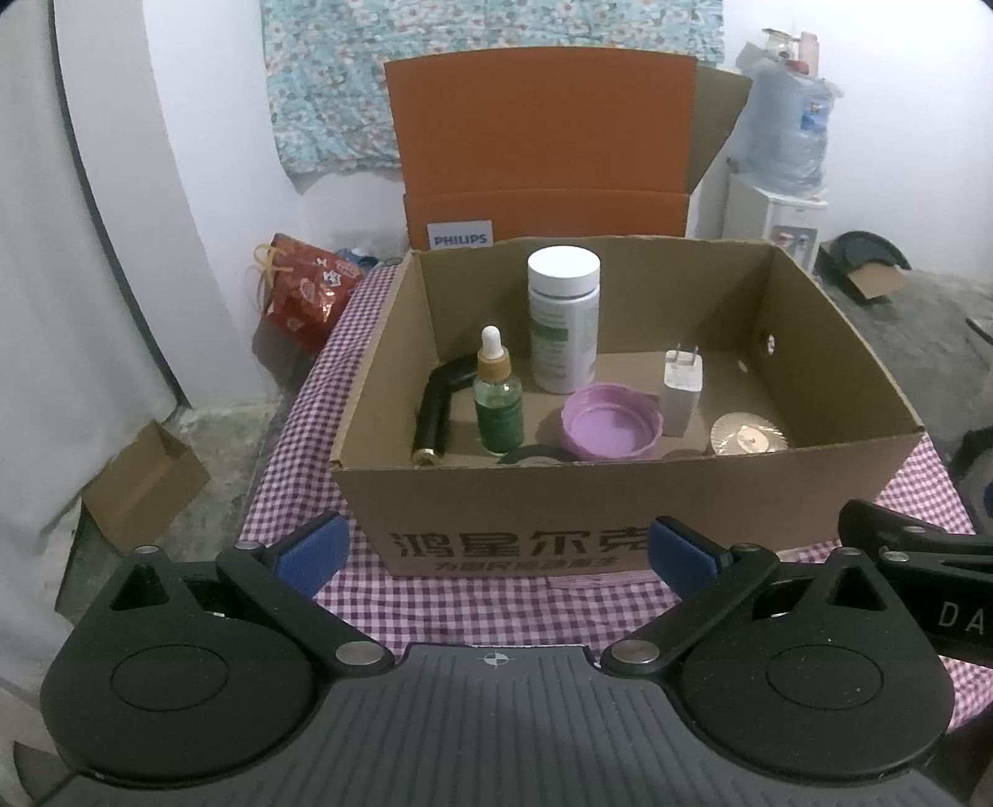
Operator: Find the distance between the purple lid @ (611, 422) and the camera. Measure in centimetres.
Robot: approximately 32.7 cm
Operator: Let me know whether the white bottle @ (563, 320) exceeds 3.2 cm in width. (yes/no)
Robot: yes
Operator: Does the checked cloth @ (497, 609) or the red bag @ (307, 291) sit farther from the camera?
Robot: the red bag
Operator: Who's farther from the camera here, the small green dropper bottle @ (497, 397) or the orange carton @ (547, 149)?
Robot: the orange carton
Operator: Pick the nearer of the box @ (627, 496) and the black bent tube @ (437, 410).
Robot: the box
